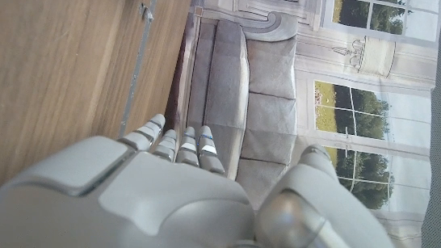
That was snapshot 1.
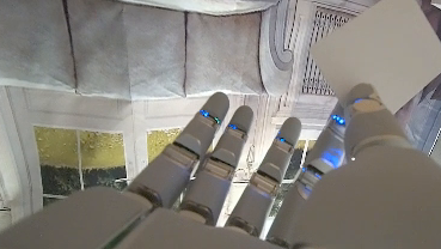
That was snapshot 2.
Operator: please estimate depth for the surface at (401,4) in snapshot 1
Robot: 60.5 centimeters, roughly.
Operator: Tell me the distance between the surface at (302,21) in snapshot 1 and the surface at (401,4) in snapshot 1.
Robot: Approximately 35.6 centimeters.
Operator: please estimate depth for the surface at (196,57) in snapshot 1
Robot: Its depth is about 54.2 centimeters.
